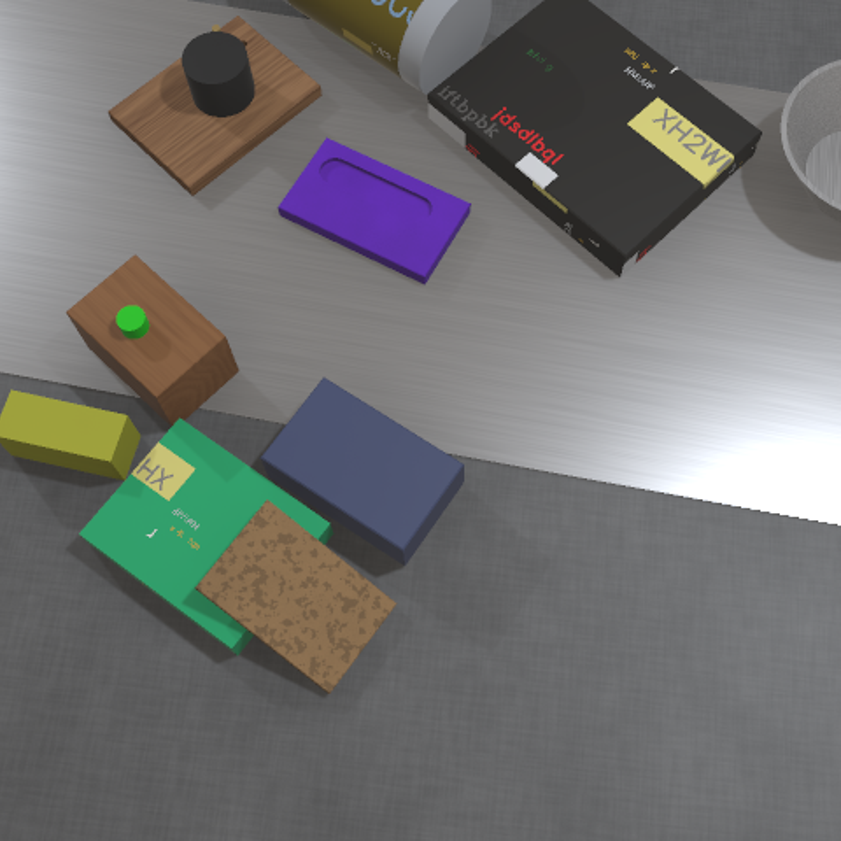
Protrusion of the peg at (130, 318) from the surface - 9 millimetres
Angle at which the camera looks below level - 67°
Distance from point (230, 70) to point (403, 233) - 130 millimetres
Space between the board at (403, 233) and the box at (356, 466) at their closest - 82 millimetres
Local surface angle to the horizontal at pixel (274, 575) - 20°
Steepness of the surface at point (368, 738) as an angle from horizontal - 0°
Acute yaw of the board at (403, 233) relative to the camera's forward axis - 58°
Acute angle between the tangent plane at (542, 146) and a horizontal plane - 0°
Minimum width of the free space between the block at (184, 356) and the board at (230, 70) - 63 millimetres
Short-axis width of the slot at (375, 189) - 17 millimetres
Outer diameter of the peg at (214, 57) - 36 millimetres
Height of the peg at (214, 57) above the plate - 29 millimetres
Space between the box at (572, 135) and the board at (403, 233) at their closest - 27 millimetres
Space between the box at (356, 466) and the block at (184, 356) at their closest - 48 millimetres
